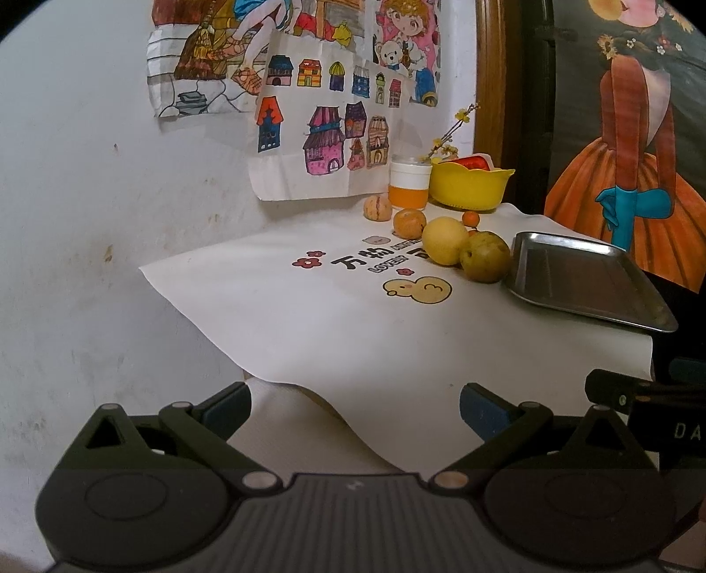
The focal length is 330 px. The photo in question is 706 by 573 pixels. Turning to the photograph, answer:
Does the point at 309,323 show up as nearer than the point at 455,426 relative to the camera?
No

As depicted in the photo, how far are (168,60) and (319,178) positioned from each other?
29.3 cm

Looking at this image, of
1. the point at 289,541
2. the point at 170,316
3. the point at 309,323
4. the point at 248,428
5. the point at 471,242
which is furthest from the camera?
the point at 170,316

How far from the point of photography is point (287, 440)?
15.5 cm

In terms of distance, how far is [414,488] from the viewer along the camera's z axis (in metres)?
0.054

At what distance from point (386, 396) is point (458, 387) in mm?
46

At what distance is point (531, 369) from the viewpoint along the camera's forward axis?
20.2 centimetres

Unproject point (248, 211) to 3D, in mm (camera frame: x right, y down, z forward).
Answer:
(-146, -129, 420)

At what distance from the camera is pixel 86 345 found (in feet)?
0.961

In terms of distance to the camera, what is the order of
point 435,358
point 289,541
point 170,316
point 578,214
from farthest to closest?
point 578,214 → point 170,316 → point 435,358 → point 289,541

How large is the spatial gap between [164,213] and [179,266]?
0.237 ft

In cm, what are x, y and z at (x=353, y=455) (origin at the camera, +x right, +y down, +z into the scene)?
(-0.1, 7.4, 14.9)

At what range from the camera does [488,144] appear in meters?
0.696

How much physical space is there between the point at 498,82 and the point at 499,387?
0.773 metres

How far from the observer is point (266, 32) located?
1.021 feet

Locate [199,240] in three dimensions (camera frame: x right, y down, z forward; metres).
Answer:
(-0.199, -0.083, 0.380)

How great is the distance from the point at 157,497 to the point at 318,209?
50.3 centimetres

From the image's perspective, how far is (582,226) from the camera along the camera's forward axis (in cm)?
78.3

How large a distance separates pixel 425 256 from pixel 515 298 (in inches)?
5.11

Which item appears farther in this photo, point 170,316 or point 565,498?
point 170,316

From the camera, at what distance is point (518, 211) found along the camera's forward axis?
697mm

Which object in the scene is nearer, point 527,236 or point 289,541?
point 289,541

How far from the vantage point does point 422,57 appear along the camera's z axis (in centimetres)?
55.6
